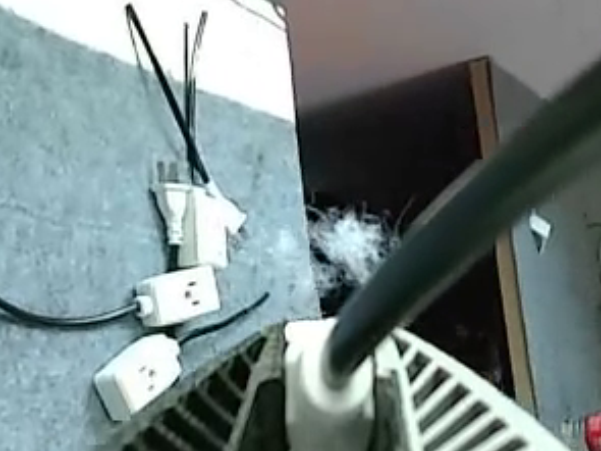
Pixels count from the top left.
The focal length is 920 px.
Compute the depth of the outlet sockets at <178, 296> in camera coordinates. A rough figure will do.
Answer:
Maybe 54 centimetres.
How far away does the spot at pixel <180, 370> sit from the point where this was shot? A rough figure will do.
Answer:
About 55 centimetres from the camera.
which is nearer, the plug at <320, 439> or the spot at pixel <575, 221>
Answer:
The plug at <320, 439> is in front.
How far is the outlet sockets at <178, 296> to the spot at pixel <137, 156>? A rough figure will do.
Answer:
It's about 9 centimetres.
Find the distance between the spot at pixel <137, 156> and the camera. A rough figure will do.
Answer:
I'd estimate 56 centimetres.
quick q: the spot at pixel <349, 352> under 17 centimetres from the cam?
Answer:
yep
